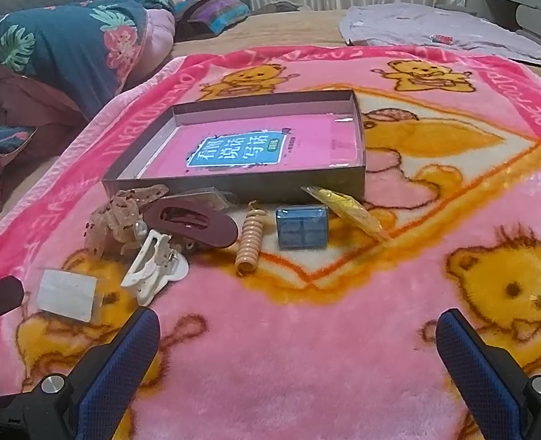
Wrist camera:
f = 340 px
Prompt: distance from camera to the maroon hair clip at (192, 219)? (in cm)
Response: 29.9 cm

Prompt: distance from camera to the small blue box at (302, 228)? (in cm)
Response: 28.4 cm

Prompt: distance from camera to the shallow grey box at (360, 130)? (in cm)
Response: 39.5 cm

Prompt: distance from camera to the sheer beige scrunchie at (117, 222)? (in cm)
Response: 29.0 cm

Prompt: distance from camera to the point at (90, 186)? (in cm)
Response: 45.9 cm

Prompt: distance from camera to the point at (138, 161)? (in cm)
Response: 45.1 cm

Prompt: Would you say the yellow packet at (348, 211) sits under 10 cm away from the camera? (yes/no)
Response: No

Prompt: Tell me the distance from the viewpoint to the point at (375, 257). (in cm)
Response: 27.0 cm

